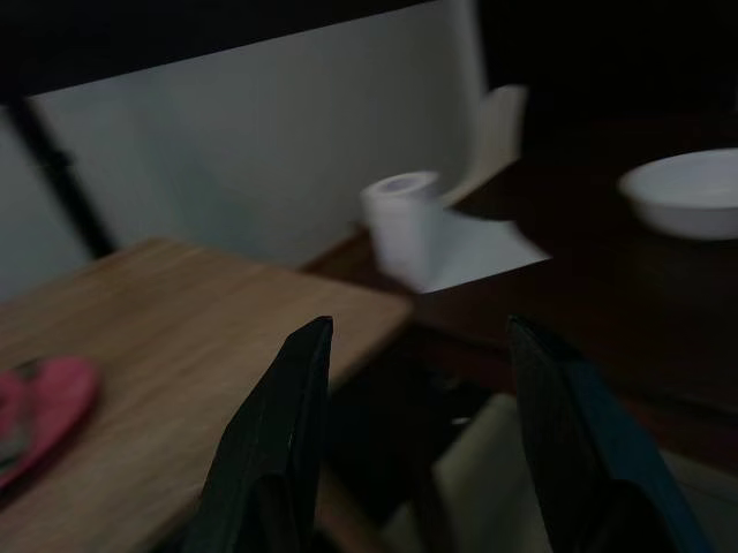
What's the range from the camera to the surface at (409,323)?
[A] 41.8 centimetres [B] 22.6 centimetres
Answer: [A]
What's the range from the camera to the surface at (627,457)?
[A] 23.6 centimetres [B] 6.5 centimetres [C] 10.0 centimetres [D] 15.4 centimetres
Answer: [B]
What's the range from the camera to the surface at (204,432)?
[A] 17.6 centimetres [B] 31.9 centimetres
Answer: [B]
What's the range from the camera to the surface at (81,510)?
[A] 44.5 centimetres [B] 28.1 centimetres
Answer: [B]
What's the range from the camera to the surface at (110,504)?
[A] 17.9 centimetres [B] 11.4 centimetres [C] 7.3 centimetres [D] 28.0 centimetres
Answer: [D]
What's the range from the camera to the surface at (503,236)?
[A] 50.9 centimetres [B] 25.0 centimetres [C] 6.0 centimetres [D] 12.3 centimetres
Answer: [A]
